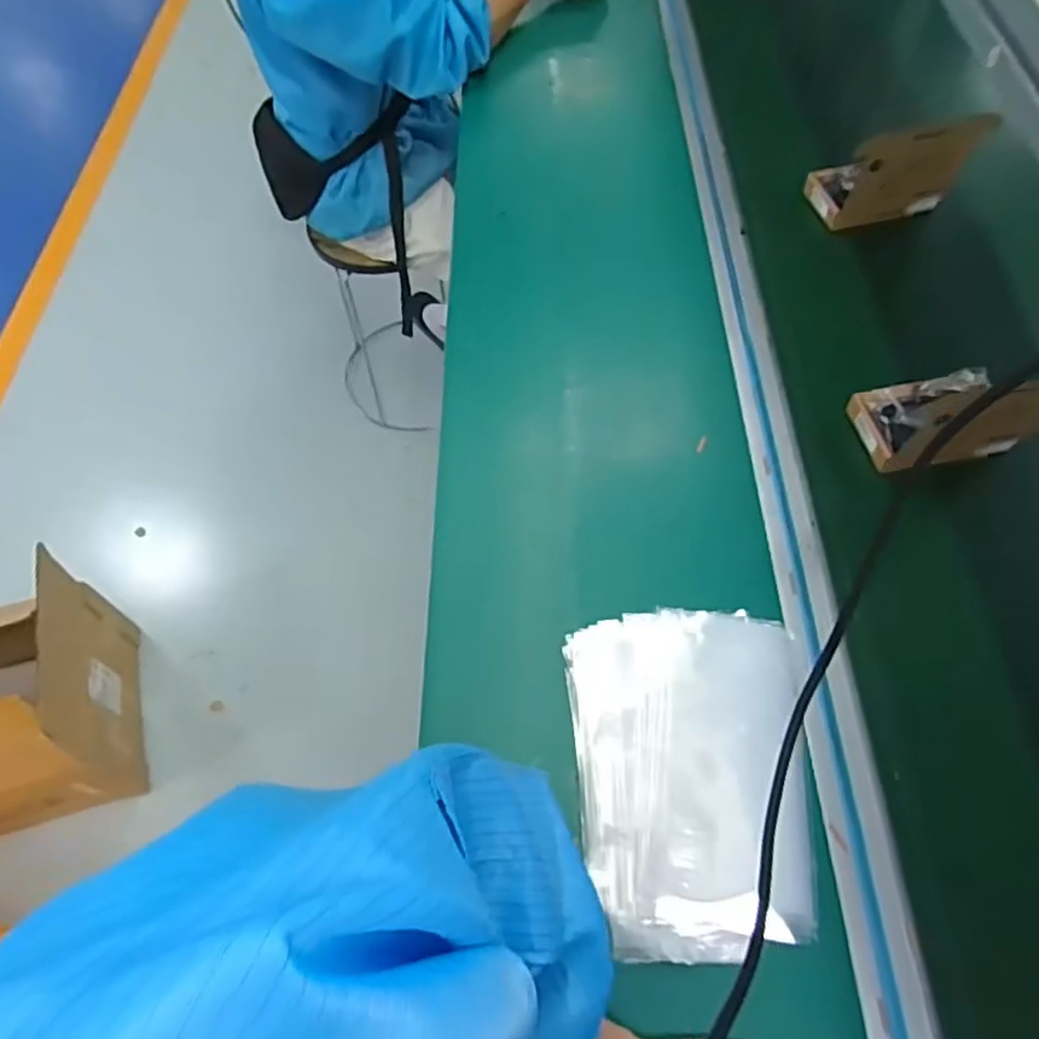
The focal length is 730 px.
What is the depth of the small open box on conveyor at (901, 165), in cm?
83.6
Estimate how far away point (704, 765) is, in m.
0.542
